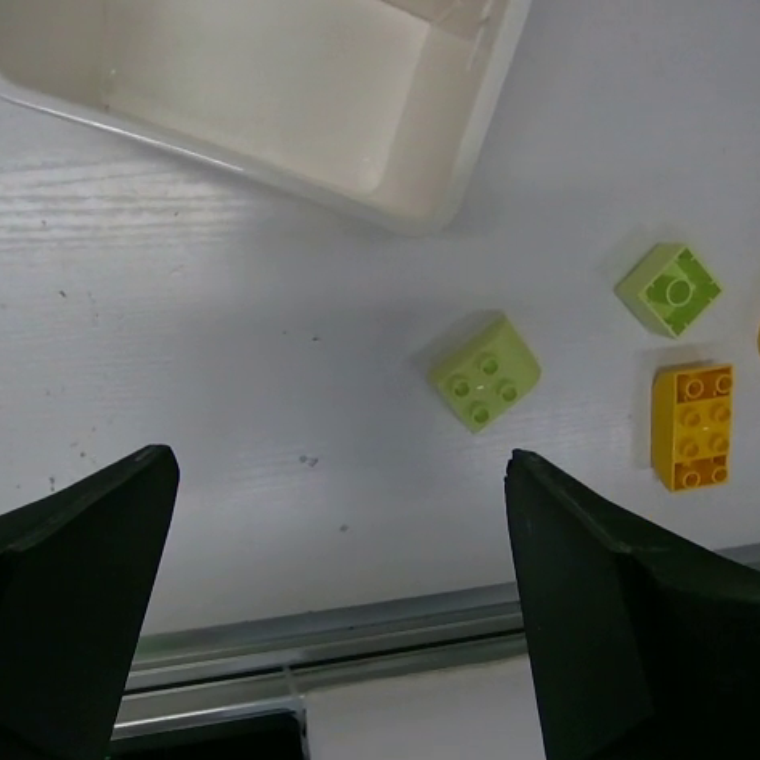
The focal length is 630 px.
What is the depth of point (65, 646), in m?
0.10
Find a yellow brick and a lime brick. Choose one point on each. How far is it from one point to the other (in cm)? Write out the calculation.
Yellow brick: pixel (691, 424), depth ≈ 30.7 cm
Lime brick: pixel (486, 370), depth ≈ 28.5 cm
Offset across the image ≈ 10.9 cm
Depth offset = 30.7 − 28.5 = 2.2 cm
Distance = √(offset across the image² + depth offset²) = √(10.9² + 2.2²) = 11.1 cm
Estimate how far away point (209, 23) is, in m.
0.25
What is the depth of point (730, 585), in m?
0.07
